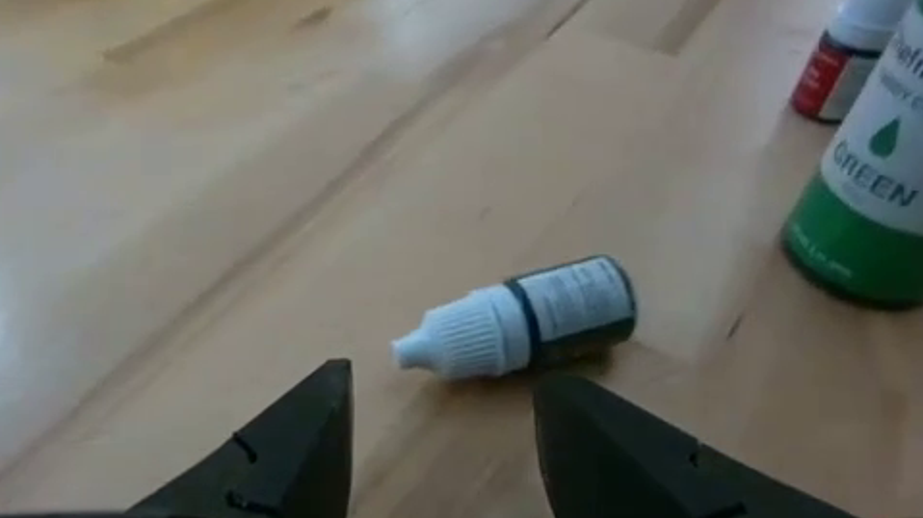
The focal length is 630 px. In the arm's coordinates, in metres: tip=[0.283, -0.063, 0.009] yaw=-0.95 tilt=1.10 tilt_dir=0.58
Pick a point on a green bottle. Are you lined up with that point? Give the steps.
Green bottle: at (908, 143)
Going straight down, the gripper lands at: (440, 431)
Gap right in the image ≈ 0.084 m
Gap up in the image ≈ 0.037 m
Image right, in the arm's axes = (cos(yaw), sin(yaw)) = (cos(-0.95), sin(-0.95)) = (0.582, -0.813)
Image up, in the arm's axes = (-sin(yaw), cos(yaw)) = (0.813, 0.582)
Move = gap right × image right + gap up × image up = 0.084 × (0.582, -0.813) + 0.037 × (0.813, 0.582) = (0.079, -0.047) m
New position = tip + move = (0.283, -0.063) + (0.079, -0.047) = (0.362, -0.110) m
Length of the move = √(0.079² + (-0.047)²) = 0.092 m
Lined up (within 0.02 m)? 0.092 ≥ 0.02, so no
